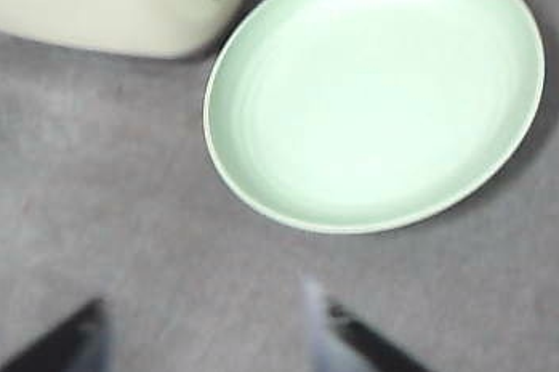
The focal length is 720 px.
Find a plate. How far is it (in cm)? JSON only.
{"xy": [374, 92], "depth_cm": 42.7}
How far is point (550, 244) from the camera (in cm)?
36.5
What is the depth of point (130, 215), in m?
0.475
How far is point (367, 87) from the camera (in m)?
0.432
